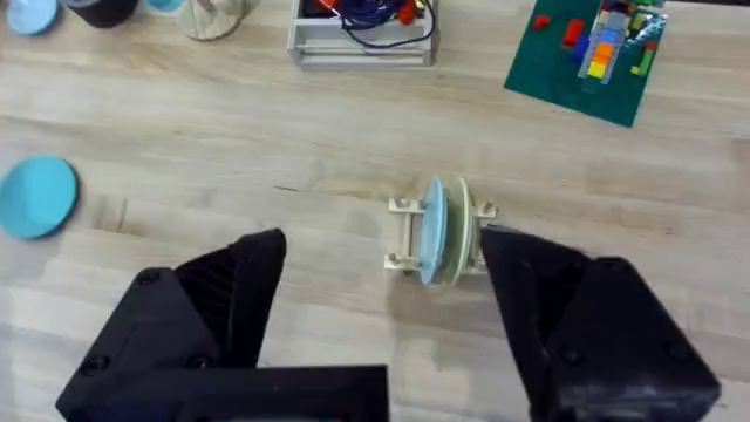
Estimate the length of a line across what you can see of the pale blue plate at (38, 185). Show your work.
Real size ≈ 11.4 cm
Opposite edges: (38, 156), (38, 236)
Size in pixels = 236 - 156 = 80 px
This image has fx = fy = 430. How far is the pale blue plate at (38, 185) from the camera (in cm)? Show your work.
Depth = focal length × real size / size in pixels = 430 × 11.4 / 80 = 61.3 cm
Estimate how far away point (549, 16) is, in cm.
56.1
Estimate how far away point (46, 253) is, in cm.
56.6
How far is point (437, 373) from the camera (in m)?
0.484
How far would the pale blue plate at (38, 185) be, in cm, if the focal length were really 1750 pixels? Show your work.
Depth = focal length × real size / size in pixels = 1750 × 11.4 / 80 = 249.4 cm
